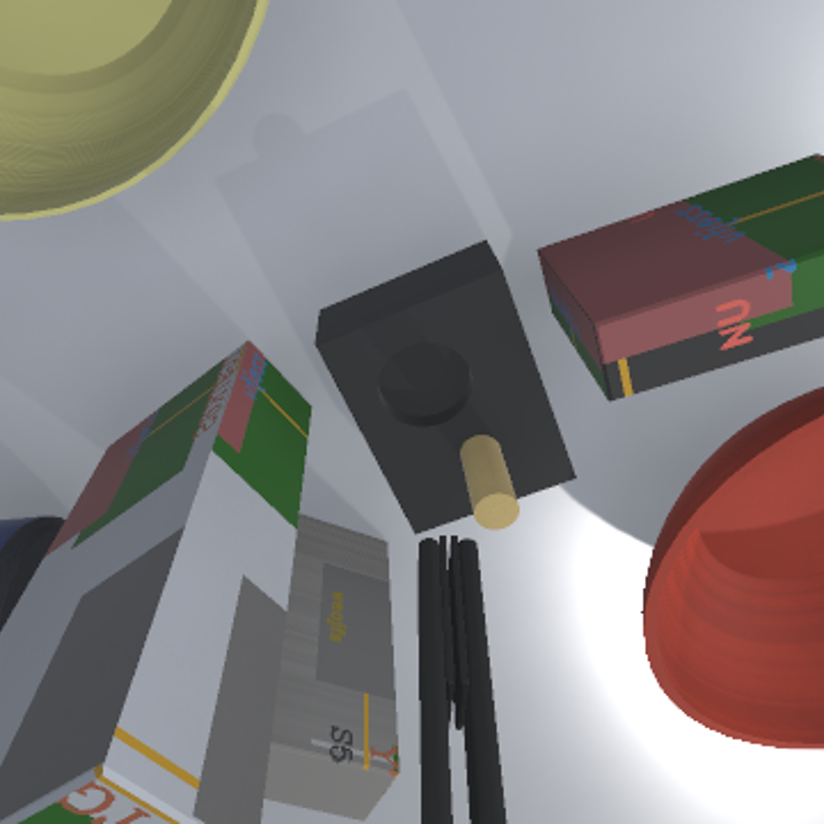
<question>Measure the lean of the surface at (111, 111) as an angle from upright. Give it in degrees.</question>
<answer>45°</answer>
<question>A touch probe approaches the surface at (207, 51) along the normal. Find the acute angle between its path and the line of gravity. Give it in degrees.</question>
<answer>51°</answer>
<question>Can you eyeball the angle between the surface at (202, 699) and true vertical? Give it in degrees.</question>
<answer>0°</answer>
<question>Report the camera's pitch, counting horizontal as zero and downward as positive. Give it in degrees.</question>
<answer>60°</answer>
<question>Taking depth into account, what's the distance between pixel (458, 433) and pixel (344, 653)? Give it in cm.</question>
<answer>7 cm</answer>
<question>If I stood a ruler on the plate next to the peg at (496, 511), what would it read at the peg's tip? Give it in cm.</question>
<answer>3 cm</answer>
